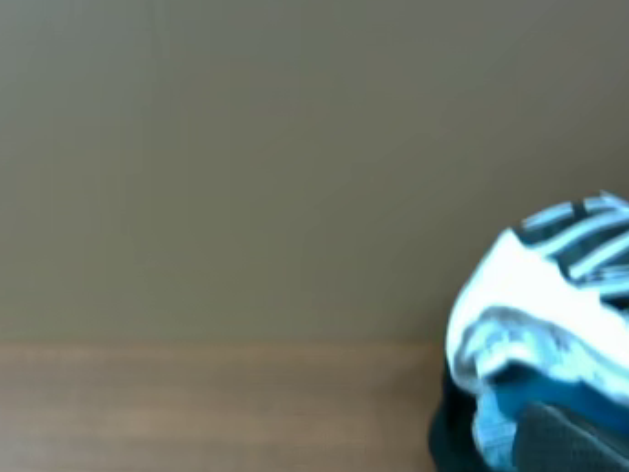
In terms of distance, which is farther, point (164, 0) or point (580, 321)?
point (164, 0)

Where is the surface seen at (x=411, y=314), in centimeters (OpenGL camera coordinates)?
(9.9, -8.1, -64.3)

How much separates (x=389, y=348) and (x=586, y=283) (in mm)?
260

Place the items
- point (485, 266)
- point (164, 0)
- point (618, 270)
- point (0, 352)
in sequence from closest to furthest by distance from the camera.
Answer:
point (618, 270) < point (485, 266) < point (164, 0) < point (0, 352)

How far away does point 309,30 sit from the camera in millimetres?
539

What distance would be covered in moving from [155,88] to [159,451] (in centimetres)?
34.2

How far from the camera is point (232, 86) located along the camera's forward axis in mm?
568

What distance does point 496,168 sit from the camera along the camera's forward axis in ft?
1.884

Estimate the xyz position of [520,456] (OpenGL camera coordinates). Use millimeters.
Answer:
(33, -35, -101)

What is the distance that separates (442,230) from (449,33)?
0.617 ft

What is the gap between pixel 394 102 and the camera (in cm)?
55.9

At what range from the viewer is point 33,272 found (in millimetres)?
677

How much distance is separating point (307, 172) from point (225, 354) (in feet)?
0.740

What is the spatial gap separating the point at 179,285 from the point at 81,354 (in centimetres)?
15.4

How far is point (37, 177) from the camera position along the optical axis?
630mm

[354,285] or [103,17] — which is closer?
[103,17]

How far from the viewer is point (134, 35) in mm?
557

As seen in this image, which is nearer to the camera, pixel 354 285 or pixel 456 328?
pixel 456 328

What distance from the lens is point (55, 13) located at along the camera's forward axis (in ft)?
1.823

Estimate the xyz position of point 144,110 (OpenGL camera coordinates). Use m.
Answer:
(-0.174, 0.129, -0.586)

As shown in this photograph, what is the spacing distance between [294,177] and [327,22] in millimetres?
153

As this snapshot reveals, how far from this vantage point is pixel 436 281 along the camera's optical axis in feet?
2.053

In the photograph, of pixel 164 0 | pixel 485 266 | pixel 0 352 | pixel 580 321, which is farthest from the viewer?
pixel 0 352
